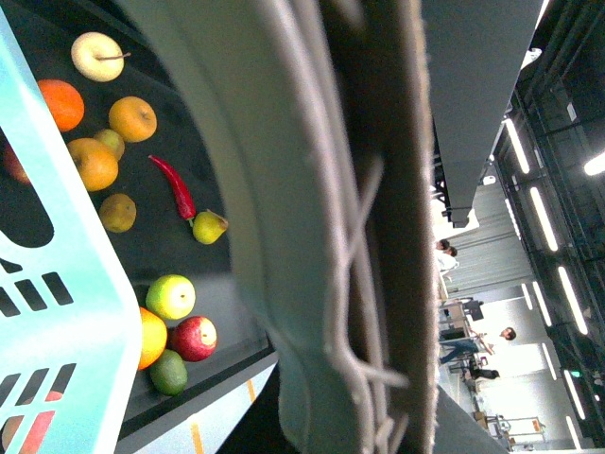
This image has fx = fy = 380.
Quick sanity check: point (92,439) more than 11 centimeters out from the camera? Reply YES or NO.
YES.

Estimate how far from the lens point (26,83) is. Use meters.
About 0.194 meters.

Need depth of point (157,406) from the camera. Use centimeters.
About 59.9 centimeters.

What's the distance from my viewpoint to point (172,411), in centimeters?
About 59.4 centimeters.

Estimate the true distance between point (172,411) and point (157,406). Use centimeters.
About 2.7 centimeters.

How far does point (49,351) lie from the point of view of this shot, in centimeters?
About 22.0 centimeters.

